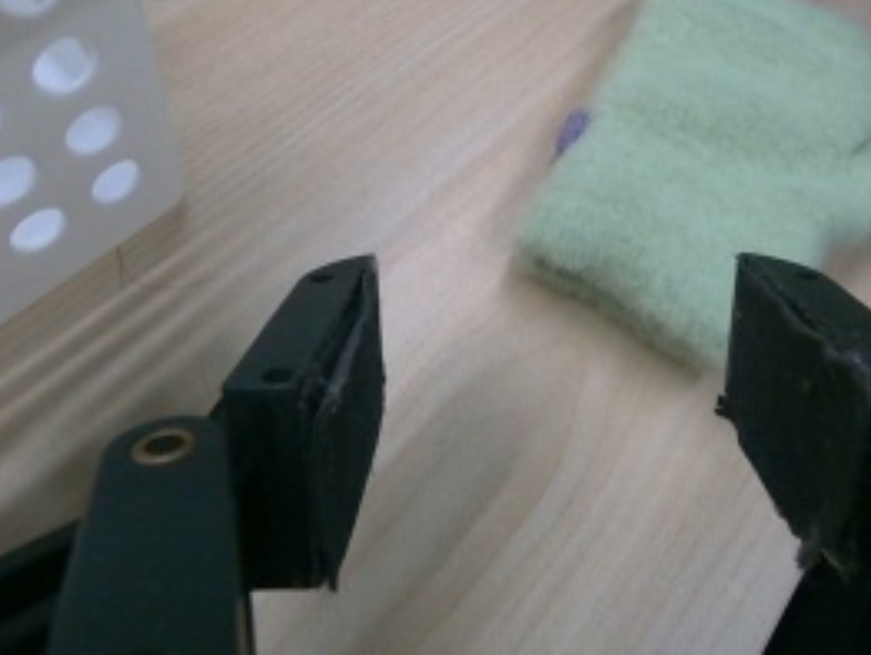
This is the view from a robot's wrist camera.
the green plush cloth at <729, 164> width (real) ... 0.07 meters.
